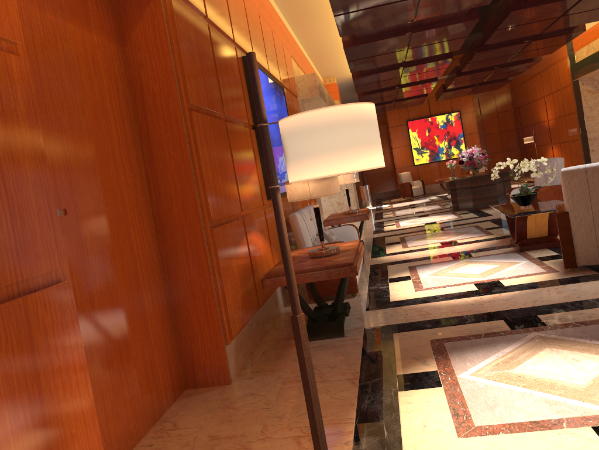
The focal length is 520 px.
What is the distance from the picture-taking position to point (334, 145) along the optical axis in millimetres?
1449

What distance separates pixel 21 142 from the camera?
174 cm

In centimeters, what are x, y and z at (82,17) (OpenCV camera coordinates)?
(-125, -107, 299)

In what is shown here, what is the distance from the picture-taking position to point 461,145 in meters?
19.4

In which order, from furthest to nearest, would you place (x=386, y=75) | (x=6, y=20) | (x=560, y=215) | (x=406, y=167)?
(x=406, y=167)
(x=386, y=75)
(x=560, y=215)
(x=6, y=20)

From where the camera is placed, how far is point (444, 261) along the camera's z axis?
6.32 meters

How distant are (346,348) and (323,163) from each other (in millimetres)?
2600

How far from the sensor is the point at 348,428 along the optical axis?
2.58 metres

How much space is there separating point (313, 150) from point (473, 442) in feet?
5.22

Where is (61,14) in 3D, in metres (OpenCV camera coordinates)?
(-1.28, -1.02, 2.79)

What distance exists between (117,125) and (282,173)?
295cm

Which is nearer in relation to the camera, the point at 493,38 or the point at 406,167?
the point at 493,38

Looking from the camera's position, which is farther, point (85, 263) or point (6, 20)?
point (85, 263)

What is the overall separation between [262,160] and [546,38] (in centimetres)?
827

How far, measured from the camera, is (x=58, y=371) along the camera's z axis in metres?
1.72

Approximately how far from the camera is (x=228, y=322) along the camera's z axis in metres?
3.51

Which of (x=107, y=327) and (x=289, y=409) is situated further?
(x=289, y=409)

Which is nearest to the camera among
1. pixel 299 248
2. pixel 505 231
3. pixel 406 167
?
pixel 299 248

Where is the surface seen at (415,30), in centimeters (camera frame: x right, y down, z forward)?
(185, -278, 828)

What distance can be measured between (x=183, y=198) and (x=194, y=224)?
187 mm

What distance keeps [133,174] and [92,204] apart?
55cm

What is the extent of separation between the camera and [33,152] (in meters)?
1.79

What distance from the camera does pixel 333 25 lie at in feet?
33.5
